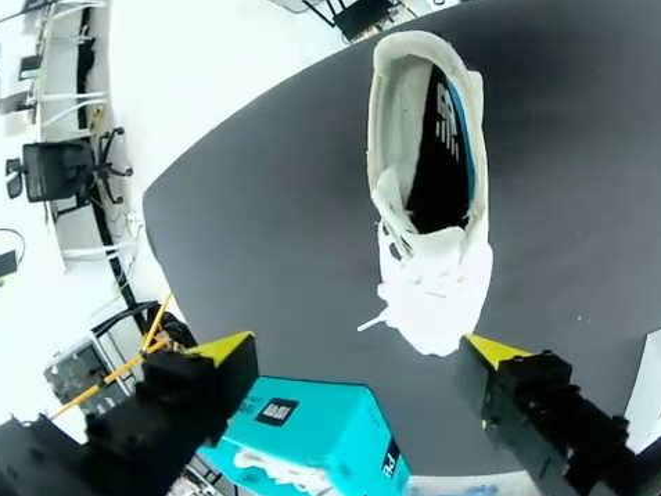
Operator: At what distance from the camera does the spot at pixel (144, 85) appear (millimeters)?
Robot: 1567 millimeters
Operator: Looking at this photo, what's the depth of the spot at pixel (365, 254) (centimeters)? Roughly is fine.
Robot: 32 centimeters
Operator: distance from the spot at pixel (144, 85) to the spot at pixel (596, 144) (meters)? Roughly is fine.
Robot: 2.40 meters
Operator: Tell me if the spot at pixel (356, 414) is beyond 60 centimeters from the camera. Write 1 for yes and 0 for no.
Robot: 0
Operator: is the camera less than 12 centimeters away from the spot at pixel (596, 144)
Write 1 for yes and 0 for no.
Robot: 0
